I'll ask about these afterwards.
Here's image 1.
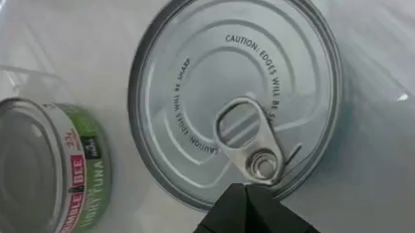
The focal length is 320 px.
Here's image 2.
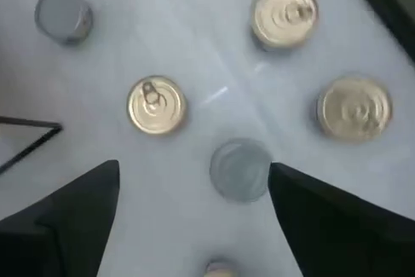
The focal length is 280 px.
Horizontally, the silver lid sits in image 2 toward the right.
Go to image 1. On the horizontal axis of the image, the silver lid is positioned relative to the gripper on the left.
